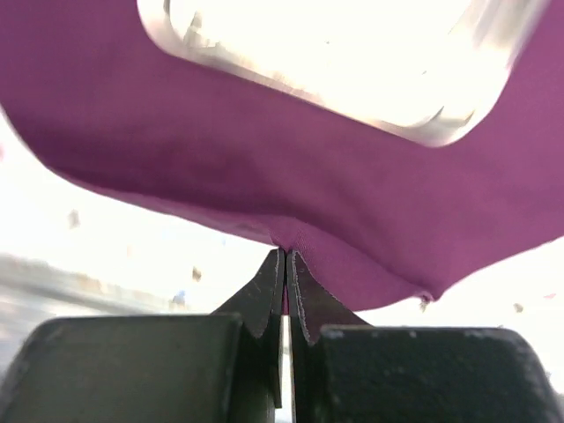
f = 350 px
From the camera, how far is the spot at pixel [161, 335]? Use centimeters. 3.3 cm
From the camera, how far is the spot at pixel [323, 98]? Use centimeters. 27.2 cm
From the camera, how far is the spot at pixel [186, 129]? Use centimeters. 27.8 cm
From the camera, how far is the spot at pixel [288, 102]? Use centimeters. 27.7 cm
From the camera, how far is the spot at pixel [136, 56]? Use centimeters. 25.6 cm
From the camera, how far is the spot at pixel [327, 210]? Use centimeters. 31.3 cm
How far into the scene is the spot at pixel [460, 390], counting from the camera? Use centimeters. 3.0 cm
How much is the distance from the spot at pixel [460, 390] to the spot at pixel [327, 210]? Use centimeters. 28.5 cm
